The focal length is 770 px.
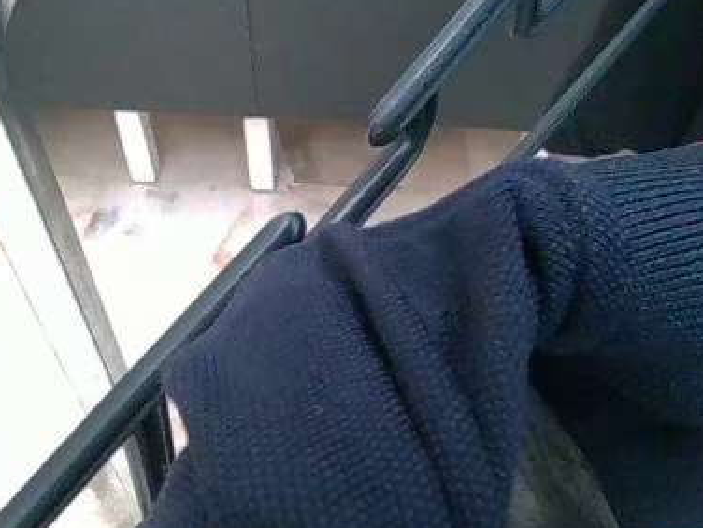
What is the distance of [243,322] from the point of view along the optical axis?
0.225 feet

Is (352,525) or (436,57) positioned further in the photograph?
(436,57)

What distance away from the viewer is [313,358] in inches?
2.49

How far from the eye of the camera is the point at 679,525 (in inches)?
3.48

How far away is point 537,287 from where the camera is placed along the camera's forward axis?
0.067 m

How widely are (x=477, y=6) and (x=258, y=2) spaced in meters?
0.736

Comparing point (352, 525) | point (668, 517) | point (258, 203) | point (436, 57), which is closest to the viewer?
point (352, 525)

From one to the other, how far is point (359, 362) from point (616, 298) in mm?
24

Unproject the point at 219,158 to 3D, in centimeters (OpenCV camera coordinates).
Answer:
(-21.2, -17.0, 121.0)

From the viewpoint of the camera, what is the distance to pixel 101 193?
1154mm

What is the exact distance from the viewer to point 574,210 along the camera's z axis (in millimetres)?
69

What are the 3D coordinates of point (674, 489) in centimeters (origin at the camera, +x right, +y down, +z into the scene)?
(3.6, 2.5, 8.6)

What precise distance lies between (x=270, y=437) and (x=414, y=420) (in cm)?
1.2

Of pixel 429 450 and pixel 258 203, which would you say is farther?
pixel 258 203

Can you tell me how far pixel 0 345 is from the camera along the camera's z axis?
0.960 meters

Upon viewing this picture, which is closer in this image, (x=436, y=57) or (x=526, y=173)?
(x=526, y=173)

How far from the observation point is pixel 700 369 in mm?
72

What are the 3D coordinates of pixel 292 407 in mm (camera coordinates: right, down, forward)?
(-5, 12, 61)

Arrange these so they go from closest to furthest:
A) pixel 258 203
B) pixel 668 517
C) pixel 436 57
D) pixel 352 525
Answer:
pixel 352 525, pixel 668 517, pixel 436 57, pixel 258 203

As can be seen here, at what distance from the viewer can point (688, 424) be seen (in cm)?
7.8
